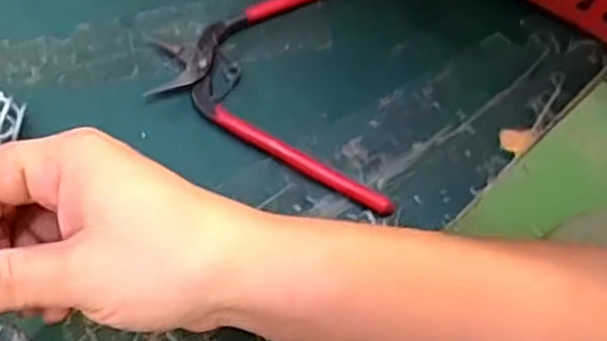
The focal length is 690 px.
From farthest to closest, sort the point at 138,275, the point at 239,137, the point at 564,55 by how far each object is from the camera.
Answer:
the point at 564,55
the point at 239,137
the point at 138,275

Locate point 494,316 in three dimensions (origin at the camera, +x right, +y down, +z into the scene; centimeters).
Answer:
(6.9, 5.3, 26.0)

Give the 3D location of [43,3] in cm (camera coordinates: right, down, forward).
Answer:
(-14.5, -9.3, 38.0)

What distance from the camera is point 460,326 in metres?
0.26

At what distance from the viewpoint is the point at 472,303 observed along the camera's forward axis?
10.19 inches

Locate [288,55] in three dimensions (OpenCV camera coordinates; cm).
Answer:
(-0.9, -6.2, 38.4)

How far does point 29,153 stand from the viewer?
233 mm

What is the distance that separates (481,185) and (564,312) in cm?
10.7

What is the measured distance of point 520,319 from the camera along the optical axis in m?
0.26

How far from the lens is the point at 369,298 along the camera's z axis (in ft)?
0.81

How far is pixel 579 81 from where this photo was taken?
39.9 centimetres

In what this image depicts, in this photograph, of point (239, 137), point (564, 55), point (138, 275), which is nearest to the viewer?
point (138, 275)

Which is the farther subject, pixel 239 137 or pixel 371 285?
pixel 239 137

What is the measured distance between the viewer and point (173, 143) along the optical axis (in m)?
0.35

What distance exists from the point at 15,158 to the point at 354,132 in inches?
7.31

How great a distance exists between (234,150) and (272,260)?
0.427ft

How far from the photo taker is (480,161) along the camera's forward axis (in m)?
0.37

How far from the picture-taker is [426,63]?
15.38 inches

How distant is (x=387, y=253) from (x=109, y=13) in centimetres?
22.4

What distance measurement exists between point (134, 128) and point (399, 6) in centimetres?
16.4

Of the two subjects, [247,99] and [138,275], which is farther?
[247,99]

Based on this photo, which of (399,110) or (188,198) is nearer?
(188,198)

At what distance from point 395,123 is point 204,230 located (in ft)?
0.57
